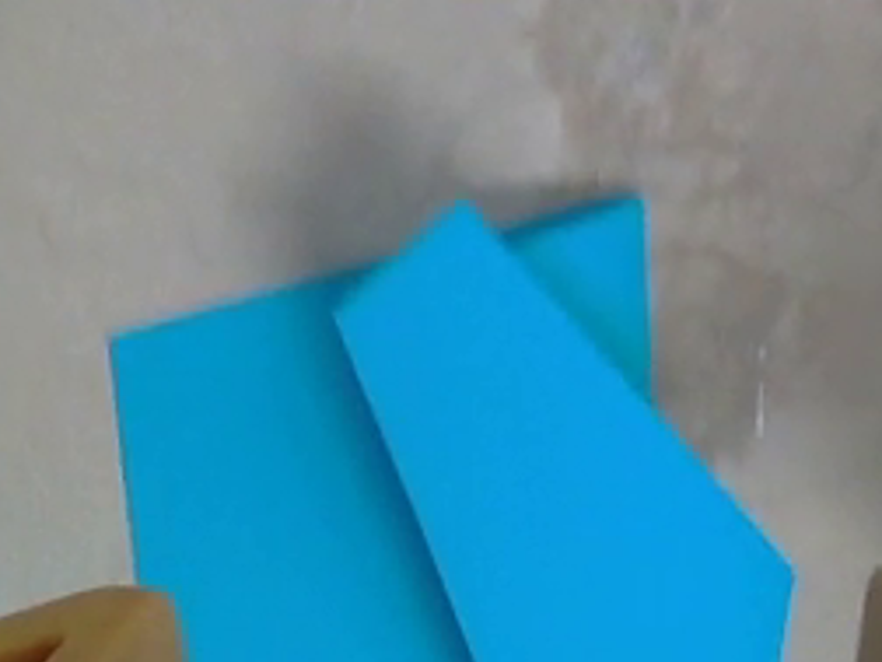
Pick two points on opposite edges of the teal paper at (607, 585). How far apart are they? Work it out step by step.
Physical size: about 4.7 cm
Edge pixels: (465, 644), (754, 526)
Apparent size = sqrt((754 - 465)^2 + (644 - 526)^2) = 312 px
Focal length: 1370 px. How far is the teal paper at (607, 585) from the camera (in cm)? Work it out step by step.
Depth = focal length * physical size / apparent size = 1370 * 4.7 / 312 = 20.6 cm
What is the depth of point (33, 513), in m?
0.162
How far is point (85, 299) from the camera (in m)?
0.165
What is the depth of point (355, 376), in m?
0.193
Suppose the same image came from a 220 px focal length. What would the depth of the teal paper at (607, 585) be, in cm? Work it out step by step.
Depth = focal length * physical size / apparent size = 220 * 4.7 / 312 = 3.3 cm
